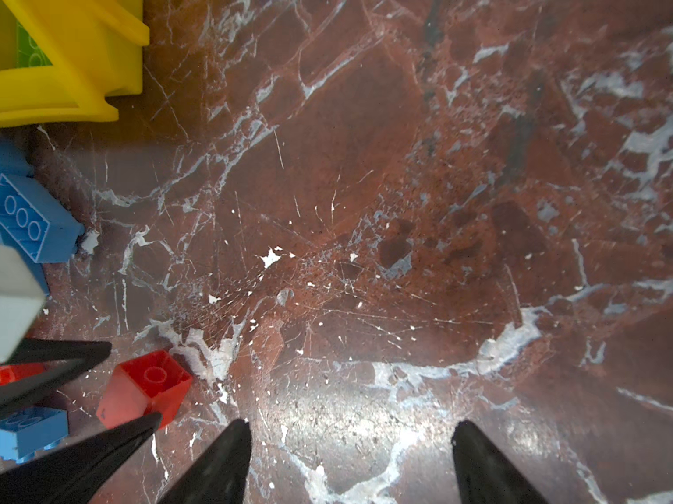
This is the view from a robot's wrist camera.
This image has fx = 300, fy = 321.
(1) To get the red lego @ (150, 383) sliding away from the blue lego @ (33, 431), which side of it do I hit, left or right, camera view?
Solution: Left
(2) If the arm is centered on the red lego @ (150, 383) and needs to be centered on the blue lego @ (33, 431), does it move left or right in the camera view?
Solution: Left
